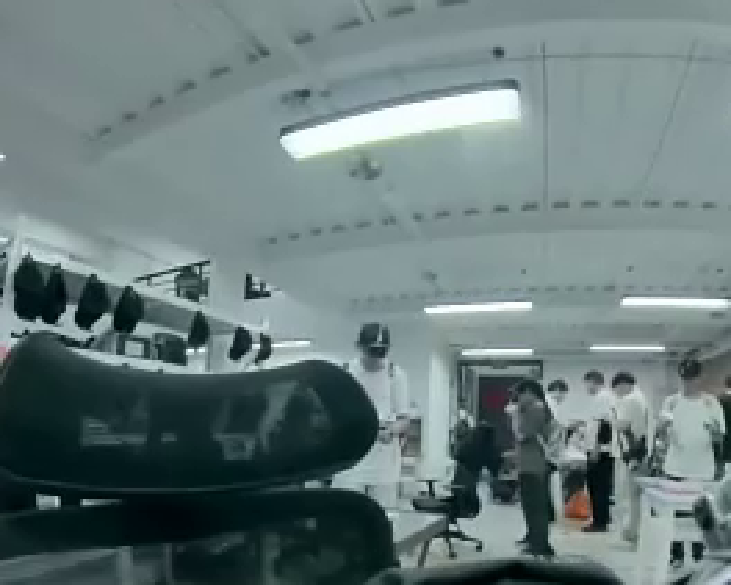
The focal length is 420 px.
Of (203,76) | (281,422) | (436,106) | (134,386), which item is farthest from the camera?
(203,76)

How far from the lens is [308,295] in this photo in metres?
4.59

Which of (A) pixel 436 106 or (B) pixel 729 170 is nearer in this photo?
(A) pixel 436 106

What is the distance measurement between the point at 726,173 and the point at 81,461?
3.45 metres

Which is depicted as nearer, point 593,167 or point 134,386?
point 134,386

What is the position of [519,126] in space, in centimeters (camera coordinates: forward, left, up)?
(242.0, -86.0, 100.3)

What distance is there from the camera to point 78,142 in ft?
8.26

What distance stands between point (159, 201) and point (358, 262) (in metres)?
1.84

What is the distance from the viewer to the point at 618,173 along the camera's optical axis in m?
2.65

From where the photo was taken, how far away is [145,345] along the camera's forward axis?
235.2cm

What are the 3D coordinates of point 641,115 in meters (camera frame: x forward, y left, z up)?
(2.113, -1.463, 1.078)

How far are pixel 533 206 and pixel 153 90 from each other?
2.65m

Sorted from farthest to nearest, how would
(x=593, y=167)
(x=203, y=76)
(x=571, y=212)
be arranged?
(x=571, y=212)
(x=593, y=167)
(x=203, y=76)

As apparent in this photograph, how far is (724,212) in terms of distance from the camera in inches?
107.10

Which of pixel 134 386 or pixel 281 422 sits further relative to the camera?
pixel 281 422

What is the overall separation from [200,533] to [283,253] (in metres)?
3.69

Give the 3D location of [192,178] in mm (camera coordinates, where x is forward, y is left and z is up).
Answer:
(3092, 1245, 869)

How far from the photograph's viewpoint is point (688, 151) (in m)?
2.27

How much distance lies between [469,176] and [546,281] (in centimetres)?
194.3

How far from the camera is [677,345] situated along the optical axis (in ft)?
13.20

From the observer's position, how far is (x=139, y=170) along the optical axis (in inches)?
114.70

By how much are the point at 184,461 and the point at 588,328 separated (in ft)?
15.36

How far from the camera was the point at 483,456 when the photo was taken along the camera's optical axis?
3.23 metres
